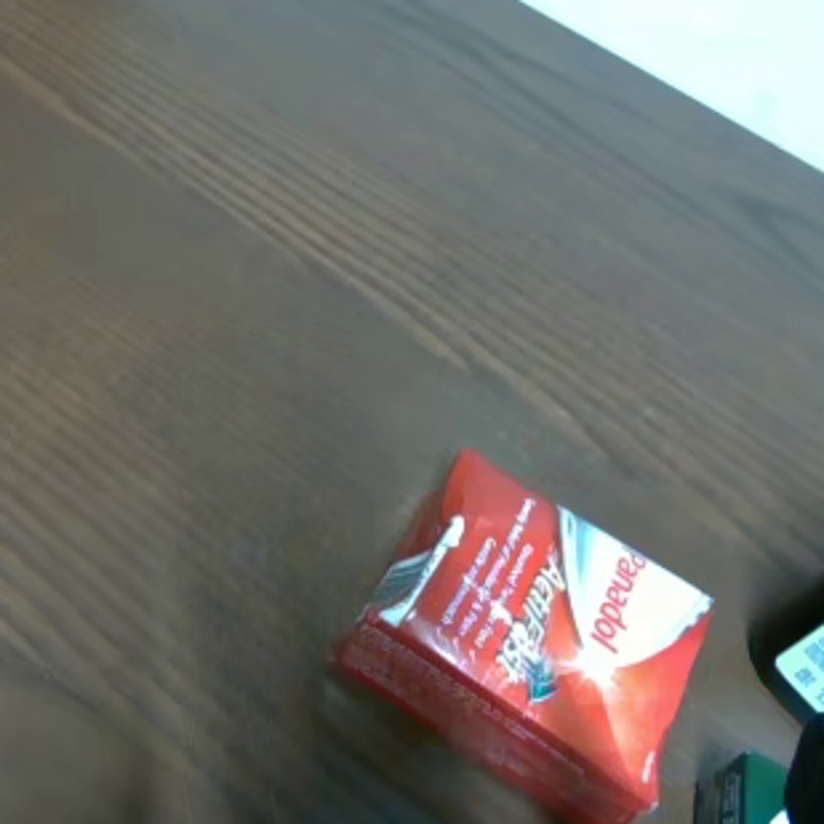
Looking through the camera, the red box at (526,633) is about 21.9 centimetres away.
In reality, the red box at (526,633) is 7.9 centimetres wide.
